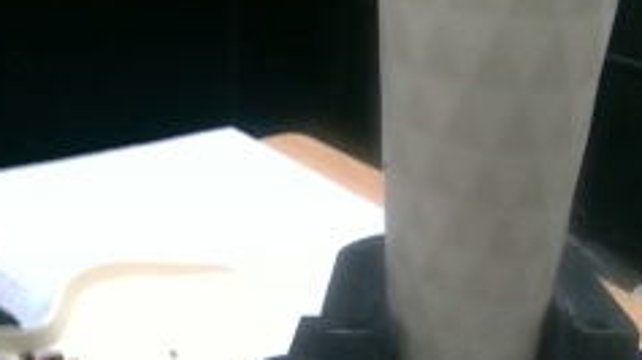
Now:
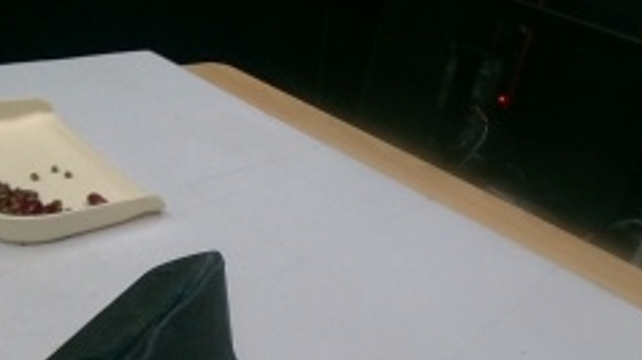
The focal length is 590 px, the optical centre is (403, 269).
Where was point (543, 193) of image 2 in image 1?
[609, 234]
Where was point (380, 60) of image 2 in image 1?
hidden
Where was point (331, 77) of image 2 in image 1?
hidden
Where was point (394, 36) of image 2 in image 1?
hidden
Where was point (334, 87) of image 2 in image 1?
hidden
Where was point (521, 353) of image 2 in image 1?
out of view
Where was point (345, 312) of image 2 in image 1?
out of view
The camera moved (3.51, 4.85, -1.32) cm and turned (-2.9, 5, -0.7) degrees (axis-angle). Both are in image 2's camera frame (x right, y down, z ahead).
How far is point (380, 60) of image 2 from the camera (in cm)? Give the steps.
In image 1: hidden, so can't triangulate
Depth ~ 157.3 cm
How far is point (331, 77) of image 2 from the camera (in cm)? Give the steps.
In image 1: hidden, so can't triangulate
Depth ~ 155.0 cm
